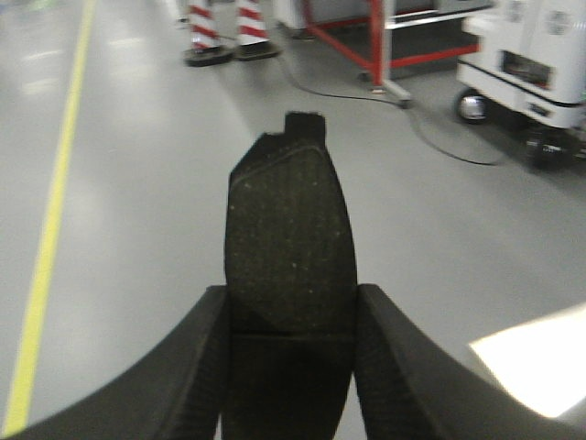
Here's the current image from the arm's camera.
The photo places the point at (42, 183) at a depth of 2.21 m.
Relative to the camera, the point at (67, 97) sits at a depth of 3.16 m.
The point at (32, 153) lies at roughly 2.48 m from the camera.
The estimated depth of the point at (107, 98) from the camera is 3.10 m.
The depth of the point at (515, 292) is 1.44 m.
